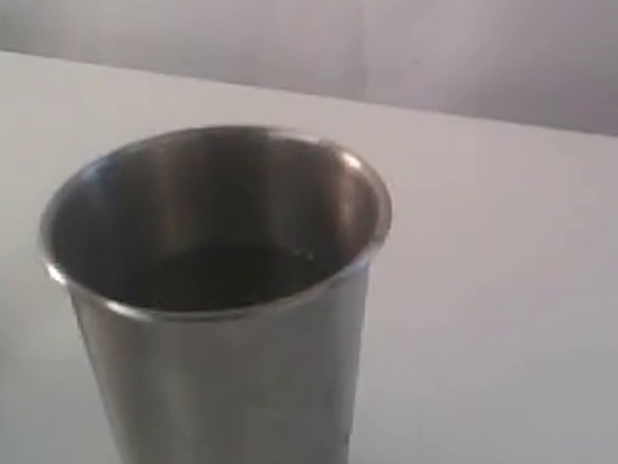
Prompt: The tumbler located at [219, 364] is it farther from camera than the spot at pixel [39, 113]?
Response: Nope

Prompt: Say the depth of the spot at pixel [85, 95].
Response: 62.0 cm

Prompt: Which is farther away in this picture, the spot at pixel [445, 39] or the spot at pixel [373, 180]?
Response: The spot at pixel [445, 39]

